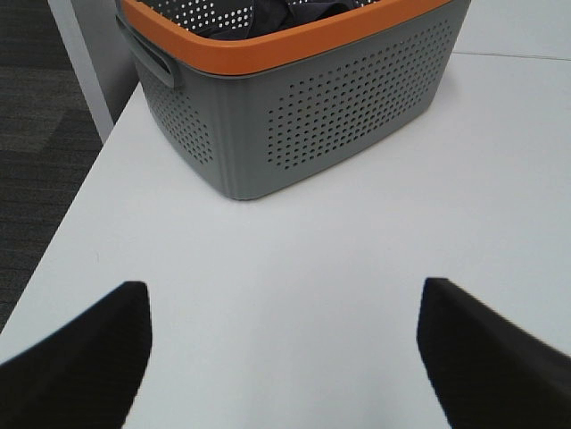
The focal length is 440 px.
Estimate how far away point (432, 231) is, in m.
0.457
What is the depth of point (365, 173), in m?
0.511
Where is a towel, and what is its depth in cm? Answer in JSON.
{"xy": [286, 17], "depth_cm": 56.2}
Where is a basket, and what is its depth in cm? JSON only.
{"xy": [356, 117], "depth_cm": 46.9}
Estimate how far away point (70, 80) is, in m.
1.853
